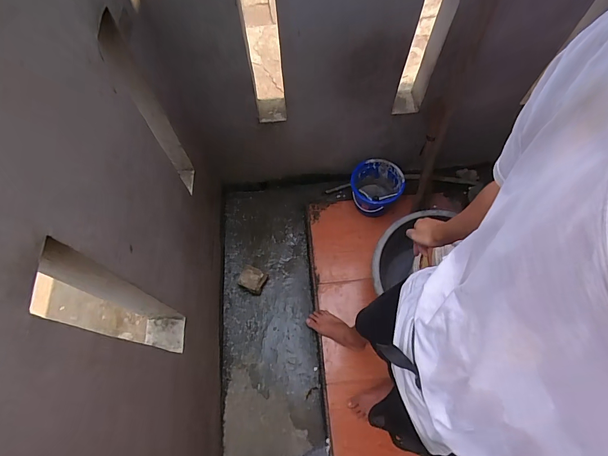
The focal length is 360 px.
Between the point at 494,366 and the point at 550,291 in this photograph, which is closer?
the point at 550,291

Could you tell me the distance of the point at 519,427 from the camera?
34.1 cm

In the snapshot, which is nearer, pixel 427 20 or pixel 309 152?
pixel 309 152

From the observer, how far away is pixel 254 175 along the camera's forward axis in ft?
5.778

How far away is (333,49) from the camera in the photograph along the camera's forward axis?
1.072 metres

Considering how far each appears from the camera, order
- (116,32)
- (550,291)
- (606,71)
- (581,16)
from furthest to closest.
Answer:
(581,16), (116,32), (550,291), (606,71)

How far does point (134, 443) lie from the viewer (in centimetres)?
78.8

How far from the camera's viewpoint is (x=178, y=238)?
110.8 centimetres

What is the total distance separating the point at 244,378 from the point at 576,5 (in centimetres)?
169.1

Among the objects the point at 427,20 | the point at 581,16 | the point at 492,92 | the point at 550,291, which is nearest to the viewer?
the point at 550,291

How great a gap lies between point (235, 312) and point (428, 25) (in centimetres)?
217.0

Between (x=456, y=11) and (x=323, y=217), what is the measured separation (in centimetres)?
103.2

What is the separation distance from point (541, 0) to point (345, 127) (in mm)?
796

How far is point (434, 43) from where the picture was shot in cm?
113.1

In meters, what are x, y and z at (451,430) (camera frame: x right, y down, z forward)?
(0.189, 0.257, 0.468)

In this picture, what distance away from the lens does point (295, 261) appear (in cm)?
171.2

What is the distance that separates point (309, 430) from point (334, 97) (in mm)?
1281

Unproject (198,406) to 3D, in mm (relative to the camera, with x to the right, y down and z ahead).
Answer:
(-319, 538, 1127)

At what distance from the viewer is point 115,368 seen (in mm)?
710

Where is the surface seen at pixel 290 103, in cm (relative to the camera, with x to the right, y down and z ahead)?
(-5.3, -48.6, 139.2)

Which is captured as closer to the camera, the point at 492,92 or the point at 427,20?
the point at 492,92

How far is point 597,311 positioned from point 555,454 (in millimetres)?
148

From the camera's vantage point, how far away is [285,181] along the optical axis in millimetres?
1845
